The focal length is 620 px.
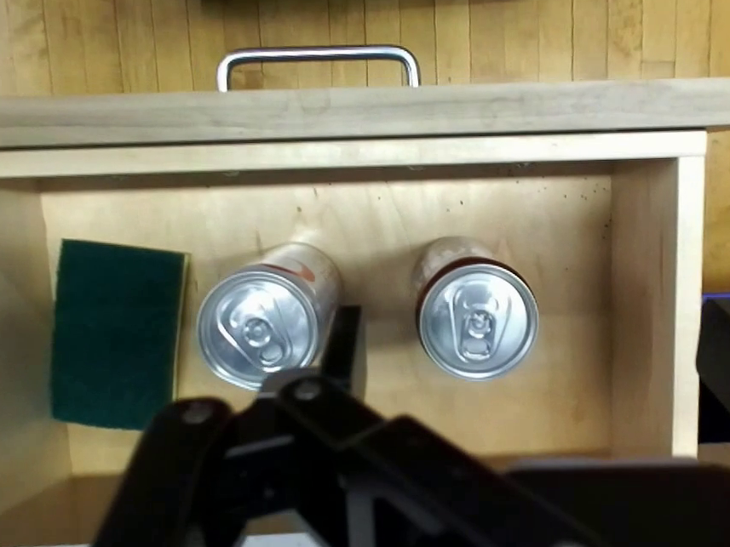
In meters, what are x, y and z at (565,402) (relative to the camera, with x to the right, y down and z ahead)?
(0.128, 0.083, 0.392)

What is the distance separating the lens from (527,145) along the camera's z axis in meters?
0.28

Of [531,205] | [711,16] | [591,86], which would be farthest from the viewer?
[711,16]

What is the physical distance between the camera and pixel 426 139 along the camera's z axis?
10.90 inches

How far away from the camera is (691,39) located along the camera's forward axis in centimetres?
97.9

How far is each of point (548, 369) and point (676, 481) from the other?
307mm

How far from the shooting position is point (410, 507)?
85 mm

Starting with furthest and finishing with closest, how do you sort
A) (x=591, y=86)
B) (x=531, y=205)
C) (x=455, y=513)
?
(x=531, y=205) → (x=591, y=86) → (x=455, y=513)

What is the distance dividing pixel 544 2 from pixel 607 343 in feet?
2.56

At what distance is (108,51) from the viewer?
1012mm

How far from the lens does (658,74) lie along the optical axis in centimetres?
99.0

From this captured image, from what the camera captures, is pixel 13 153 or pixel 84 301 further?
pixel 84 301

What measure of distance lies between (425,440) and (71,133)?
24.1 cm

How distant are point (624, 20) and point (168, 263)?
900 mm

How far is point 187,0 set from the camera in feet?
3.27

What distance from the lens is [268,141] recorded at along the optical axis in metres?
0.28

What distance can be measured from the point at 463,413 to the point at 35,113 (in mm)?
284

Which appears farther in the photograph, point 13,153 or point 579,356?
point 579,356

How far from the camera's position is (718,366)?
0.14 m

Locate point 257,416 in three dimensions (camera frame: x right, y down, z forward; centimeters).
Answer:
(-2.0, 2.7, 11.9)

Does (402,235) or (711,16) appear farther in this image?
(711,16)

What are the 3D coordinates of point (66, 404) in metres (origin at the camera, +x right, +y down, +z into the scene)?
(-0.177, 0.078, 0.391)

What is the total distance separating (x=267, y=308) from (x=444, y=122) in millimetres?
113
